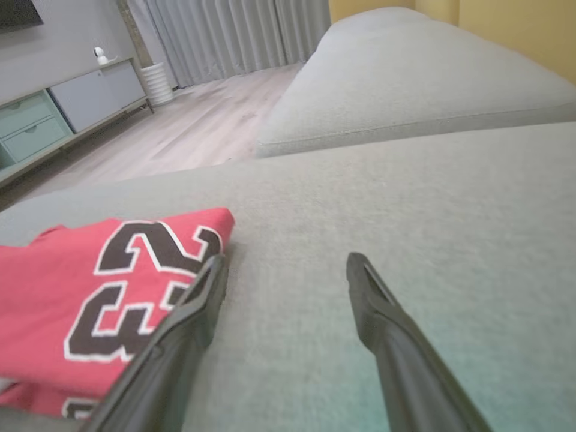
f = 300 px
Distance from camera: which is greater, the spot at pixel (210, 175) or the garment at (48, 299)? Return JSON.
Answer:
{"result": "spot at pixel (210, 175)"}
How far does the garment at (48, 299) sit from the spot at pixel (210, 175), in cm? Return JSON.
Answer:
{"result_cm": 22.3}
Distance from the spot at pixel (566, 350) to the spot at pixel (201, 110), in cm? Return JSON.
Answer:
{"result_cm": 264.5}
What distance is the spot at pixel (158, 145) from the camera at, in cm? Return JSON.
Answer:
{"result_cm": 191.0}
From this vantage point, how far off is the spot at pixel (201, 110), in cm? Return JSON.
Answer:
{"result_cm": 246.1}
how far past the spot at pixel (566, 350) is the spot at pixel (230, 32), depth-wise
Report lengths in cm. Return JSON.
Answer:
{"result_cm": 320.4}
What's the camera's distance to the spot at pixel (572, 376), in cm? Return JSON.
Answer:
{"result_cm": 10.7}
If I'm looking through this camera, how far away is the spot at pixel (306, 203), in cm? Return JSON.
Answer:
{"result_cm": 24.5}
